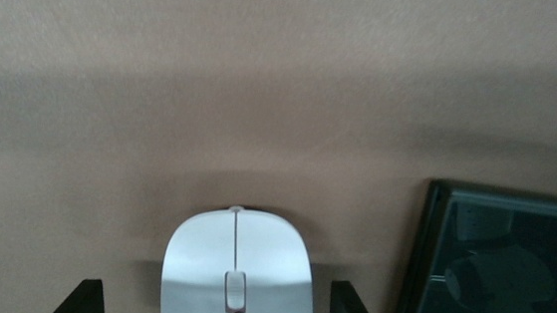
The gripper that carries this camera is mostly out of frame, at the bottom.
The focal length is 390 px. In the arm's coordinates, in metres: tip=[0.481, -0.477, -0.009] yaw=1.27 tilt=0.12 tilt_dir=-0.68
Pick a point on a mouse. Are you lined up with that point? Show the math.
Mouse: at (236, 299)
Spot straight below the gripper: (217, 302)
Error right in the picture: about 0.010 m
Error up in the picture: about 0.017 m
Picture right, in the arm's axes = (cos(yaw), sin(yaw)) = (cos(1.27), sin(1.27)) = (0.296, 0.955)
Picture up, in the arm's axes = (-sin(yaw), cos(yaw)) = (-0.955, 0.296)
Move = error right * picture right + error up * picture up = 0.010 * (0.296, 0.955) + 0.017 * (-0.955, 0.296) = (-0.013, 0.015) m
Goal = tip + move = (0.481, -0.477) + (-0.013, 0.015) = (0.468, -0.462) m
Length of the move = sqrt((-0.013)^2 + 0.015^2) = 0.01985 m
Lined up (within 0.02 m)? 0.01985 < 0.02, so yes
